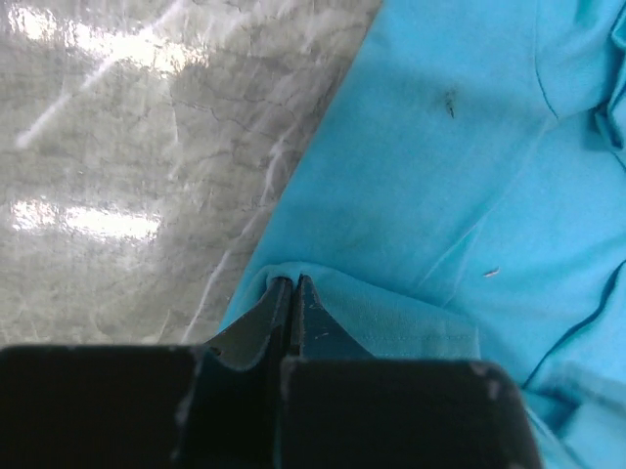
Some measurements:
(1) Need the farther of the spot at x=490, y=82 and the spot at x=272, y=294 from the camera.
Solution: the spot at x=490, y=82
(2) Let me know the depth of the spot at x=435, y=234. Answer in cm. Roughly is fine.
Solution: about 17 cm
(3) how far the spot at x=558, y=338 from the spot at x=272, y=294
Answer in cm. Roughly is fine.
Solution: about 17 cm
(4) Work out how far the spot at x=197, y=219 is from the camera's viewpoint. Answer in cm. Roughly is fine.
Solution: about 15 cm
